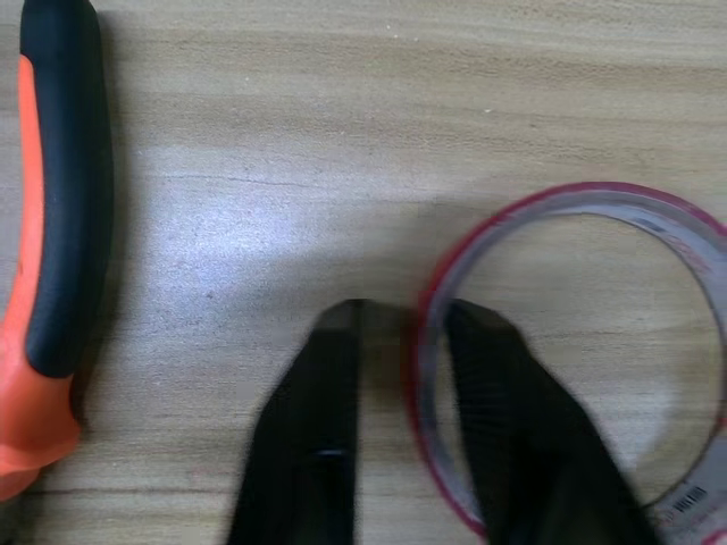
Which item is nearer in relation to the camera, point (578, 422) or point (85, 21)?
point (578, 422)

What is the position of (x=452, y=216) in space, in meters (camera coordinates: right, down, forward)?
(0.023, -0.013, 0.108)

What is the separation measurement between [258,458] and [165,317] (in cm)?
5.4

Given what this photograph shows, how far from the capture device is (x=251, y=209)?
105 mm

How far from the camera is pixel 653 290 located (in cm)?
11.2

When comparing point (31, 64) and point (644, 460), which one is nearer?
point (31, 64)

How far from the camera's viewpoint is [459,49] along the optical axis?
0.11m

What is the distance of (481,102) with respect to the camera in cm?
10.9

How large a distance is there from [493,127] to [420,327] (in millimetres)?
53

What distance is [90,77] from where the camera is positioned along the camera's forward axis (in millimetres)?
92

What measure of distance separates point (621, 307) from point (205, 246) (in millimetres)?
104

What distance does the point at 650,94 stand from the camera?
0.370 feet

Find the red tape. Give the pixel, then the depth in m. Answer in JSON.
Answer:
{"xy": [568, 353], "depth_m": 0.113}

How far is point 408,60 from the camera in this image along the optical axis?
0.350ft

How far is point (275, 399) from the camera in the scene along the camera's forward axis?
0.229 feet

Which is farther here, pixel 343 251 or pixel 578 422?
pixel 343 251

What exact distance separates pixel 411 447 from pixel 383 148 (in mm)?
69

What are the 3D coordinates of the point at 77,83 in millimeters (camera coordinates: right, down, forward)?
(-56, -38, 90)
